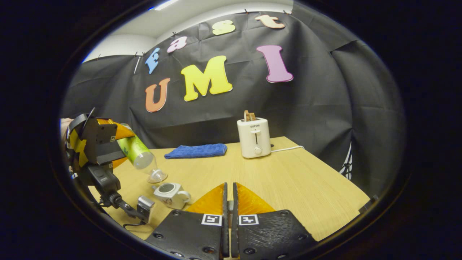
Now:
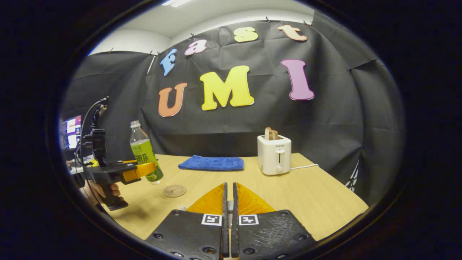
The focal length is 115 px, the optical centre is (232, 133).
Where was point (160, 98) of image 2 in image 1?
[146, 95]
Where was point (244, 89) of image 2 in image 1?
[222, 77]
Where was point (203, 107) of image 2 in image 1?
[186, 99]
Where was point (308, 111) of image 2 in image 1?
[289, 93]
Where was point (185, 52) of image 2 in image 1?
[167, 50]
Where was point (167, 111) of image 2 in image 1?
[153, 106]
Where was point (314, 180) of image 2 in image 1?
[298, 161]
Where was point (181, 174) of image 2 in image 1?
[167, 164]
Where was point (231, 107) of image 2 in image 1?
[211, 95]
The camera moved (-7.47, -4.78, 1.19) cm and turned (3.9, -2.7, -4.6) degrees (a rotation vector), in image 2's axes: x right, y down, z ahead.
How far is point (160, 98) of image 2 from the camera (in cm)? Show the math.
Same point in image 1: (146, 95)
Lens distortion: too large to triangulate
Estimated depth ≈ 85.2 cm
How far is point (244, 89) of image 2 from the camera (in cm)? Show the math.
Same point in image 1: (222, 77)
Lens distortion: too large to triangulate
Estimated depth ≈ 65.5 cm
